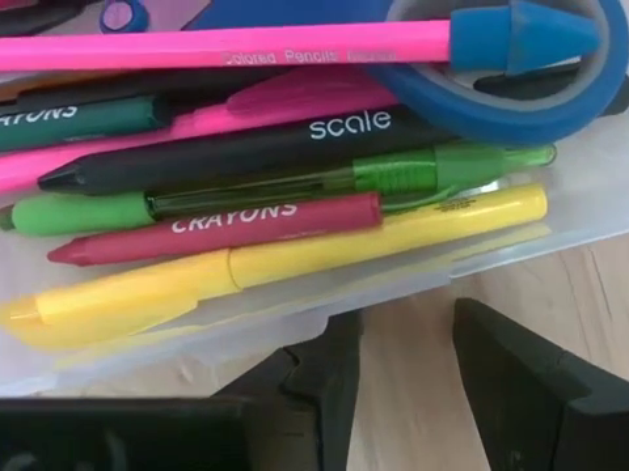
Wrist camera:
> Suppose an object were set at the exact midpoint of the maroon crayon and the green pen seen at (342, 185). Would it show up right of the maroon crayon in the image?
Yes
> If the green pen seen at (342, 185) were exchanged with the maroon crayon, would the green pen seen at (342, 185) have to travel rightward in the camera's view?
No
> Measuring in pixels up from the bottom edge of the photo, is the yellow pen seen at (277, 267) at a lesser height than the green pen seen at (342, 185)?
Yes
